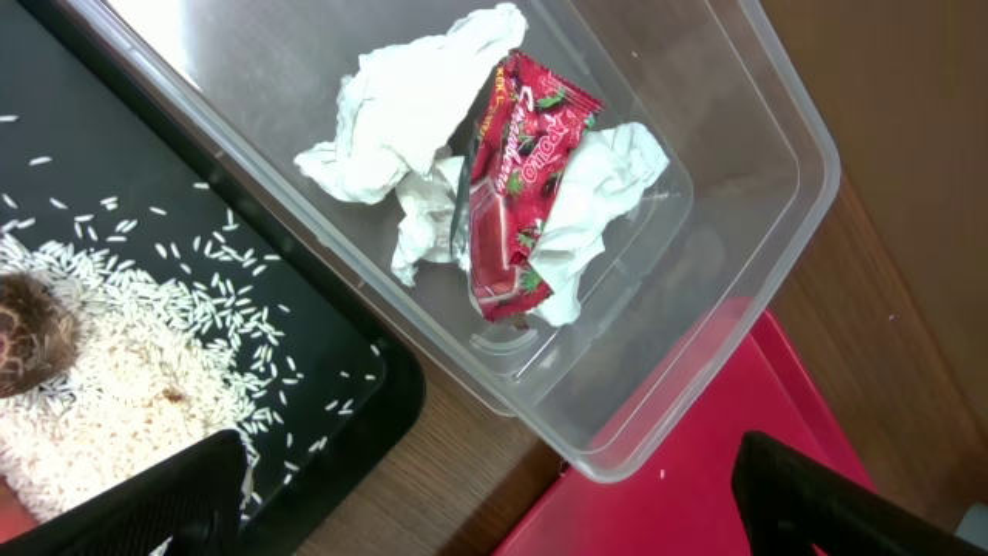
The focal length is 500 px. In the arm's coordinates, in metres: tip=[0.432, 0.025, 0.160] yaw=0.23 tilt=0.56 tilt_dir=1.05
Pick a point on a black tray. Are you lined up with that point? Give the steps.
Black tray: pixel (128, 155)
Spot straight below the gripper: (358, 329)
Error right in the picture ≈ -0.095 m
Error up in the picture ≈ 0.079 m
Picture right, in the arm's axes = (cos(yaw), sin(yaw)) = (cos(0.23), sin(0.23)) = (0.974, 0.228)
Picture up, in the arm's axes = (-sin(yaw), cos(yaw)) = (-0.228, 0.974)
Move = error right · picture right + error up · picture up = -0.095 · (0.974, 0.228) + 0.079 · (-0.228, 0.974) = (-0.111, 0.055) m
Goal = tip + move = (0.432, 0.025) + (-0.111, 0.055) = (0.321, 0.080) m
Length of the move = √((-0.111)² + 0.055²) = 0.124 m
Lined up (within 0.02 m)? 0.124 ≥ 0.02, so no
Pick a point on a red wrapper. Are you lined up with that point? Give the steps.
Red wrapper: pixel (541, 116)
Spot straight below the gripper: (358, 329)
Error right in the picture ≈ 0.081 m
Error up in the picture ≈ 0.104 m
Picture right, in the arm's axes = (cos(yaw), sin(yaw)) = (cos(0.23), sin(0.23)) = (0.974, 0.228)
Picture up, in the arm's axes = (-sin(yaw), cos(yaw)) = (-0.228, 0.974)
Move = error right · picture right + error up · picture up = 0.081 · (0.974, 0.228) + 0.104 · (-0.228, 0.974) = (0.055, 0.120) m
Goal = tip + move = (0.432, 0.025) + (0.055, 0.120) = (0.487, 0.145) m
Length of the move = √(0.055² + 0.120²) = 0.132 m
Lined up (within 0.02 m)? 0.132 ≥ 0.02, so no
